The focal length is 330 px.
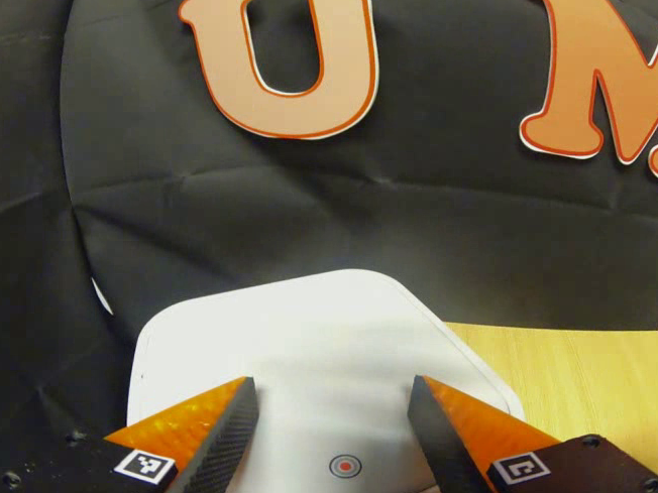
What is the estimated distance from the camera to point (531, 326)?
1.812ft

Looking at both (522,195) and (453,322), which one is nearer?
(522,195)

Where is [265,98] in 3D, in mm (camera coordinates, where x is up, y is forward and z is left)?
(251, 428, 94)

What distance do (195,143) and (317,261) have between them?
32.9 cm

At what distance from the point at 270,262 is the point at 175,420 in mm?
525

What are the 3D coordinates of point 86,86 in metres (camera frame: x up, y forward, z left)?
(0.361, 0.419, 0.473)

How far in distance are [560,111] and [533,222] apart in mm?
197

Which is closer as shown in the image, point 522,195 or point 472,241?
point 522,195

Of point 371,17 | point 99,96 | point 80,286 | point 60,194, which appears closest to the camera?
point 371,17

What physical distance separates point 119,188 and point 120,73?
0.26 metres

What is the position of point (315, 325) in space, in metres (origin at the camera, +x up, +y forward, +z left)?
(-0.069, 0.241, 0.011)

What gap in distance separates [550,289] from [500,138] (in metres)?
0.33

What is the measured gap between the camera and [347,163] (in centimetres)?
45.8

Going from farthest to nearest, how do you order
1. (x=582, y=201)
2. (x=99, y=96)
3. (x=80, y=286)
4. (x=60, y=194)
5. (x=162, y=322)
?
1. (x=80, y=286)
2. (x=60, y=194)
3. (x=99, y=96)
4. (x=582, y=201)
5. (x=162, y=322)

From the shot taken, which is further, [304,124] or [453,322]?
[453,322]

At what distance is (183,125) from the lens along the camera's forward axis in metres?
0.49

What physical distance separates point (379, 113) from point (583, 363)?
0.66 metres

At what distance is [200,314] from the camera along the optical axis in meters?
0.25

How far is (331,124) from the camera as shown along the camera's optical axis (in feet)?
1.39

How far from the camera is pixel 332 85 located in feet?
1.26

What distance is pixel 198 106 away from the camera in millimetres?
467

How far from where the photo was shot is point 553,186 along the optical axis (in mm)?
375

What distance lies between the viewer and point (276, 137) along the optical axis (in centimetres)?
46.2
